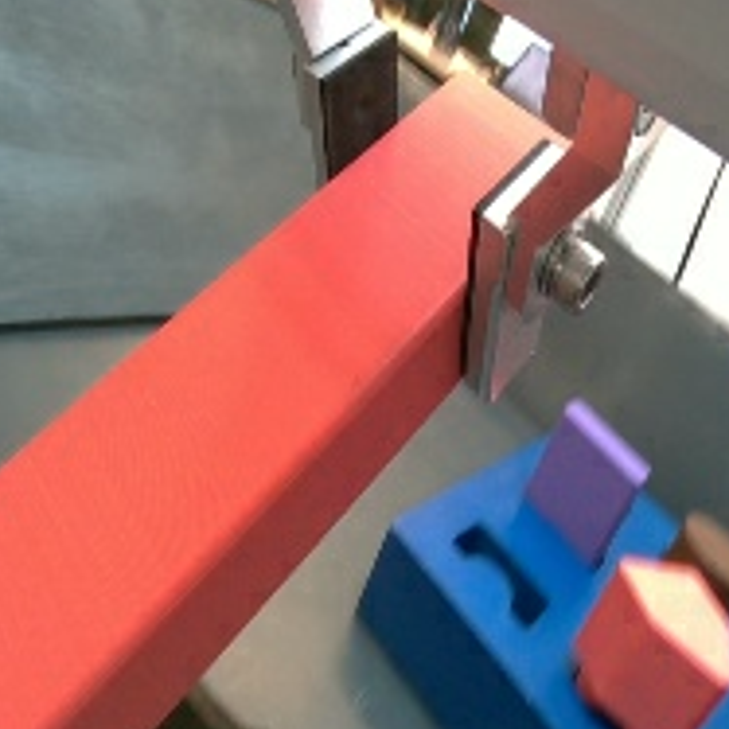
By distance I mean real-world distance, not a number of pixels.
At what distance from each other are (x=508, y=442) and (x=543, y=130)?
1.339 feet

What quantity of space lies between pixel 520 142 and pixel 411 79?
0.56m

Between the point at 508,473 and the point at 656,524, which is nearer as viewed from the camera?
the point at 508,473

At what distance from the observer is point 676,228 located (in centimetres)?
60.1

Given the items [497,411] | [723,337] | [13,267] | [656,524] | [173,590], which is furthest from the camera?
[497,411]

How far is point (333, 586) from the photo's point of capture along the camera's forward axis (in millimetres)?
330

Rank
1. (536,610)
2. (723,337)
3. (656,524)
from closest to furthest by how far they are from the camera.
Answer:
1. (536,610)
2. (656,524)
3. (723,337)

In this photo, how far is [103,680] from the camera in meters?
0.09

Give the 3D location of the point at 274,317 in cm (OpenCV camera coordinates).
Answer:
(-1.7, -0.6, 11.5)

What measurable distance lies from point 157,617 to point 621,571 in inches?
8.83

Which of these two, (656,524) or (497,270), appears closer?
(497,270)

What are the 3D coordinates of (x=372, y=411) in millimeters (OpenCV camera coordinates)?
(1, 6, 110)

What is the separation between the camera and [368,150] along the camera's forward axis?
0.481ft

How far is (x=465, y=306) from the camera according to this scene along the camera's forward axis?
0.394 feet

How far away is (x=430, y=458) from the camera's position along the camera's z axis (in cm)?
45.7

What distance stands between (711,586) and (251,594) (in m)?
0.28

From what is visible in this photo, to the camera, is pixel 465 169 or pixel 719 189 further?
pixel 719 189

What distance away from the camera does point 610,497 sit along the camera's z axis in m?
0.33

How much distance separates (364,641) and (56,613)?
23.9cm

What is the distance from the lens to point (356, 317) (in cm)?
11.3

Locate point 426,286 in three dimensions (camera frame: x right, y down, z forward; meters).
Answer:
(0.012, -0.011, 0.116)

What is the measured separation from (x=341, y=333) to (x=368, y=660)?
0.23 metres

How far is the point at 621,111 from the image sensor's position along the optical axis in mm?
95
